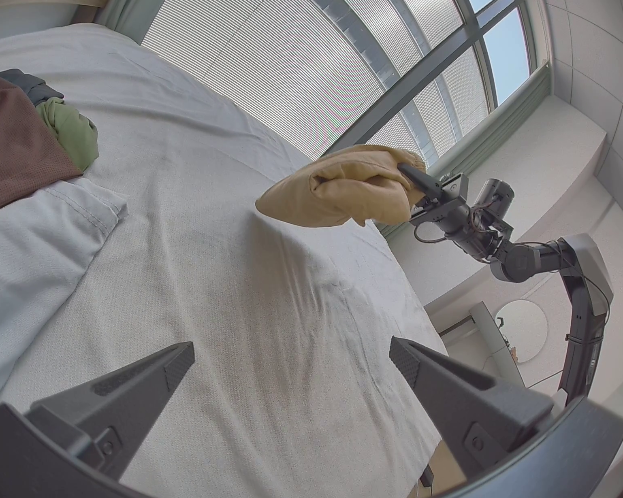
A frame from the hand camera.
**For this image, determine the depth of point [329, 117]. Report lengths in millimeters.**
1232 millimeters, roughly.

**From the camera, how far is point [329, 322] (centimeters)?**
About 37.5 centimeters from the camera.

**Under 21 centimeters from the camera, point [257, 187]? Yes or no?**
No.

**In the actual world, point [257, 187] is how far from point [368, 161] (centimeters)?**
Roughly 30.6 centimeters.

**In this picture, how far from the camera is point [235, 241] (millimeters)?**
315 millimeters, roughly.

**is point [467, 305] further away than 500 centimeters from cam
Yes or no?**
No.

